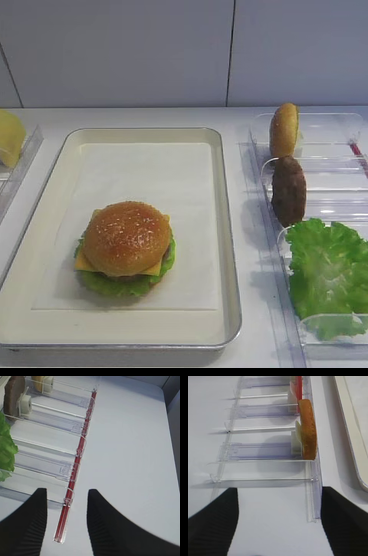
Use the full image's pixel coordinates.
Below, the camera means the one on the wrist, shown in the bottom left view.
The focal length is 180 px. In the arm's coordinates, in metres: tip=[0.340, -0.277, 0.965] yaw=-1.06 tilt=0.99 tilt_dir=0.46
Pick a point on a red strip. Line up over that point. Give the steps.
Red strip: pixel (78, 459)
Spot straight below the gripper: (58, 545)
Offset right in the picture ≈ 0.032 m
Offset up in the picture ≈ 0.156 m
Picture right, in the arm's axes = (cos(yaw), sin(yaw)) = (cos(-1.06), sin(-1.06)) = (0.489, -0.872)
Picture up, in the arm's axes = (-sin(yaw), cos(yaw)) = (0.872, 0.489)
Move = offset right × picture right + offset up × picture up = 0.032 × (0.489, -0.872) + 0.156 × (0.872, 0.489) = (0.152, 0.048) m
Goal = tip + move = (0.340, -0.277) + (0.152, 0.048) = (0.492, -0.229) m
Length of the move = √(0.152² + 0.048²) = 0.159 m
Lined up before the move (within 0.02 m)? 0.159 ≥ 0.02, so no
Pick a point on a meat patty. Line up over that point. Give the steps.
Meat patty: pixel (13, 396)
Spot straight below the gripper: (58, 545)
Offset right in the picture ≈ -0.092 m
Offset up in the picture ≈ 0.231 m
Picture right, in the arm's axes = (cos(yaw), sin(yaw)) = (cos(-1.06), sin(-1.06)) = (0.489, -0.872)
Picture up, in the arm's axes = (-sin(yaw), cos(yaw)) = (0.872, 0.489)
Move = offset right × picture right + offset up × picture up = -0.092 × (0.489, -0.872) + 0.231 × (0.872, 0.489) = (0.156, 0.193) m
Goal = tip + move = (0.340, -0.277) + (0.156, 0.193) = (0.496, -0.084) m
Length of the move = √(0.156² + 0.193²) = 0.248 m
Lined up before the move (within 0.02 m)? 0.248 ≥ 0.02, so no
